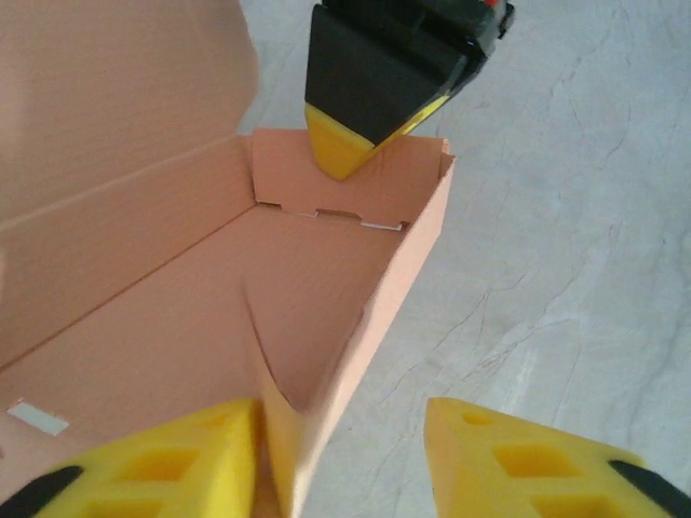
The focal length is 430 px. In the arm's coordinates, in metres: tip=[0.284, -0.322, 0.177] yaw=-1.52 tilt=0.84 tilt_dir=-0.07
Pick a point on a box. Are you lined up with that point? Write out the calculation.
Box: at (216, 313)
Spot straight below the gripper: (305, 426)
Gap right in the picture ≈ -0.038 m
Gap up in the picture ≈ 0.038 m
Picture right, in the arm's axes = (cos(yaw), sin(yaw)) = (cos(-1.52), sin(-1.52)) = (0.051, -0.999)
Picture up, in the arm's axes = (-sin(yaw), cos(yaw)) = (0.999, 0.051)
Move = gap right * picture right + gap up * picture up = -0.038 * (0.051, -0.999) + 0.038 * (0.999, 0.051) = (0.036, 0.040) m
Goal = tip + move = (0.284, -0.322) + (0.036, 0.040) = (0.320, -0.282) m
Distance to move = sqrt(0.036^2 + 0.040^2) = 0.054 m
Lined up (within 0.02 m)? 0.054 >= 0.02, so no
